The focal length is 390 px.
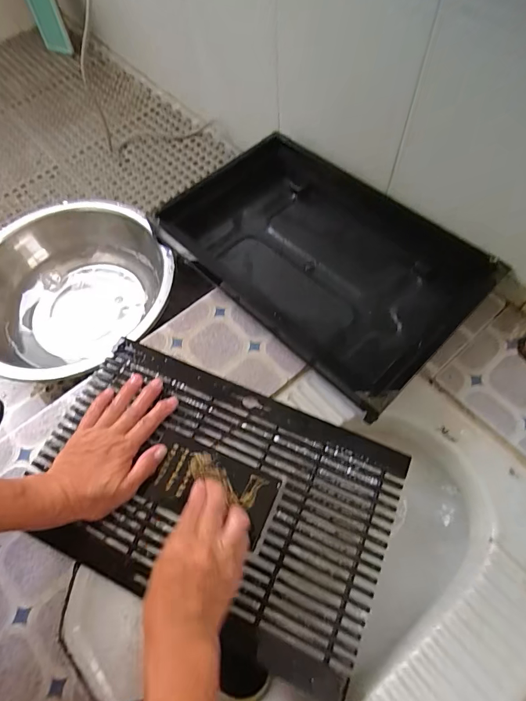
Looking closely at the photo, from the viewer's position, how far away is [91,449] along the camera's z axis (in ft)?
1.408

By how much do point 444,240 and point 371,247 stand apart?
0.314 ft

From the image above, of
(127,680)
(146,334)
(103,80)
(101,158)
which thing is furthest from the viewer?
(103,80)

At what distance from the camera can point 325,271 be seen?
567 millimetres

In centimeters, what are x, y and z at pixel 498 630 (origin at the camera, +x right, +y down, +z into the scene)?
(22.9, 27.2, 37.9)

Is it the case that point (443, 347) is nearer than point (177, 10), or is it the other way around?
point (443, 347)

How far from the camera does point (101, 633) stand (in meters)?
0.387

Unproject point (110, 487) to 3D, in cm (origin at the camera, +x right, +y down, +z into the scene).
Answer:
(-15.9, 14.3, 40.7)

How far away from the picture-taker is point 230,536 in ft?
1.175

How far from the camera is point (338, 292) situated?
1.808 feet

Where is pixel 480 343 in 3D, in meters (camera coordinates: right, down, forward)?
(0.279, -0.009, 0.501)

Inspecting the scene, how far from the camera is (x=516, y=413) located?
0.462m

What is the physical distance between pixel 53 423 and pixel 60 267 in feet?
1.093

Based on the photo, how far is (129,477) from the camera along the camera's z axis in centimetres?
42.0

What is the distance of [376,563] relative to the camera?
15.64 inches

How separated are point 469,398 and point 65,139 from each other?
991 millimetres

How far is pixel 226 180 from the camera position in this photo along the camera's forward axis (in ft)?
2.033

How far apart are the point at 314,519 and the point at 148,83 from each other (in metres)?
1.044

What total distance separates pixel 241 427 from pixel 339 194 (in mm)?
375

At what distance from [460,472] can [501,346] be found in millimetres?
173

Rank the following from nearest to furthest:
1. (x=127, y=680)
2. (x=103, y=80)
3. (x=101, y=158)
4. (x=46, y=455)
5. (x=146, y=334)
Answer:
(x=127, y=680) < (x=46, y=455) < (x=146, y=334) < (x=101, y=158) < (x=103, y=80)

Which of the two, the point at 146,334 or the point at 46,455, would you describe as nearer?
the point at 46,455

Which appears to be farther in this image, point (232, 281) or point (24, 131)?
point (24, 131)
